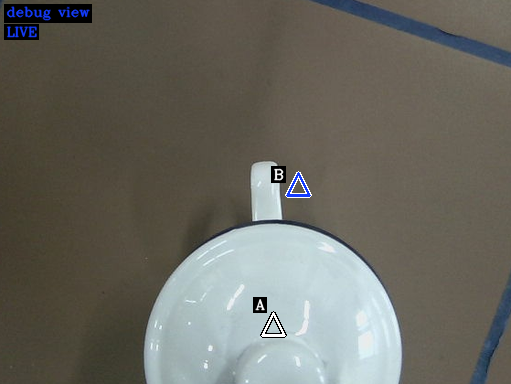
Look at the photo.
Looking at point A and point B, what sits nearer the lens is point A.
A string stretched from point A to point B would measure 127 millimetres.
